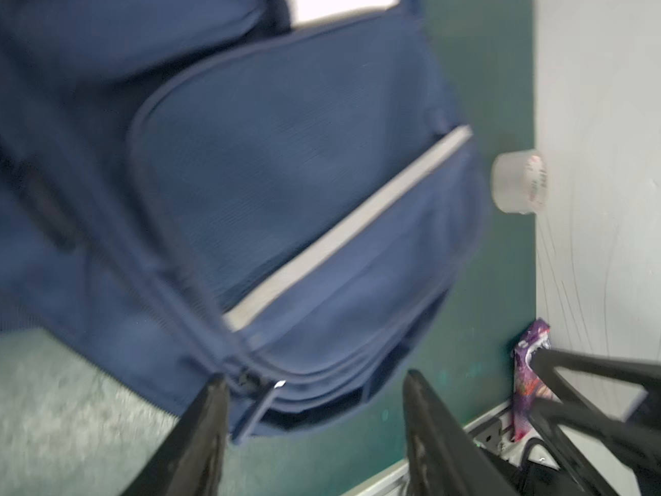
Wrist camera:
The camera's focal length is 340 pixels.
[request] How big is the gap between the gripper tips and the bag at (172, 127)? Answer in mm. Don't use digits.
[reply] One hundred twenty-three millimetres
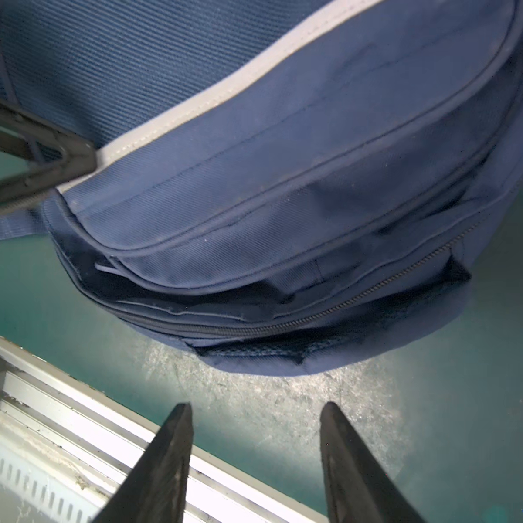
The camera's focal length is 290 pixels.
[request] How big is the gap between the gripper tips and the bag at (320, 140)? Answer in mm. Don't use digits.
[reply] One hundred nine millimetres
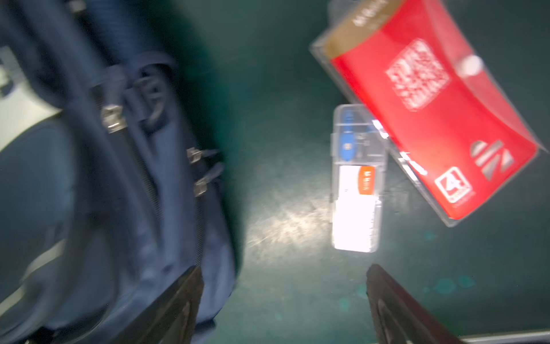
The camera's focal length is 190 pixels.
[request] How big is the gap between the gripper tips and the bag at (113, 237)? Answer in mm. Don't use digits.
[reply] One hundred thirty-two millimetres
